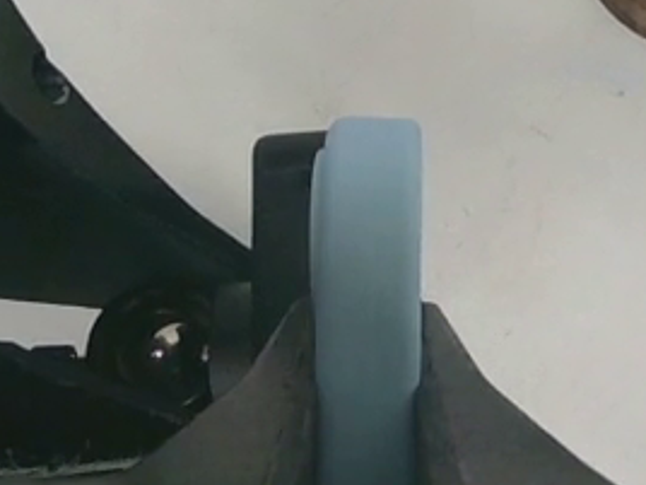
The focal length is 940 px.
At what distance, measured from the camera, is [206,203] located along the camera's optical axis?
1.180ft

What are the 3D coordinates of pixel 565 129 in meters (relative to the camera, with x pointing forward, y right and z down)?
(0.363, 0.095, -0.044)

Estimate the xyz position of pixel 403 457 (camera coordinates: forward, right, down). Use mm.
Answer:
(102, 9, 23)

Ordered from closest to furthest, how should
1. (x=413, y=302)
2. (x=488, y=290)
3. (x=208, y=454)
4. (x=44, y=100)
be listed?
(x=208, y=454) < (x=413, y=302) < (x=44, y=100) < (x=488, y=290)

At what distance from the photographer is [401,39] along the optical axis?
372 mm

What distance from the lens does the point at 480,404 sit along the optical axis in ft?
0.323

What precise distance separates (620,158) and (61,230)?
26.7 centimetres

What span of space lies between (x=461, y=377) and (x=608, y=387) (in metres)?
0.254

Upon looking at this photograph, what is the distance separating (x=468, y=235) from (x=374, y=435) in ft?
0.848

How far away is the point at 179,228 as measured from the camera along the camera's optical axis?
159mm

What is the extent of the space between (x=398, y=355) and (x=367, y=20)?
0.288 m

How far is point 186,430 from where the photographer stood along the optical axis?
0.095m

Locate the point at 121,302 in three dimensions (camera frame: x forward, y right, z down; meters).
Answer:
(0.158, -0.033, 0.010)

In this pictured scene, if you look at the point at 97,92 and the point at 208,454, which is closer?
the point at 208,454

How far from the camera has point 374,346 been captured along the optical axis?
10.5 centimetres

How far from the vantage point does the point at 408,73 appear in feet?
1.210

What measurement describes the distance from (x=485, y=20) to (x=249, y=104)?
10.1cm

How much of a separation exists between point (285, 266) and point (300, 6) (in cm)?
24.0

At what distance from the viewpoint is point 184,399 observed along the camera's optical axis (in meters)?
0.162

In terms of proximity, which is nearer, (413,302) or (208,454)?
(208,454)

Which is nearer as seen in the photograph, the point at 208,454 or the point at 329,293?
the point at 208,454

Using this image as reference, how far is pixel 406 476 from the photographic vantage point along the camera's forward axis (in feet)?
0.333

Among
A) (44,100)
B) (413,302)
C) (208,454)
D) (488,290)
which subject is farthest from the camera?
(488,290)
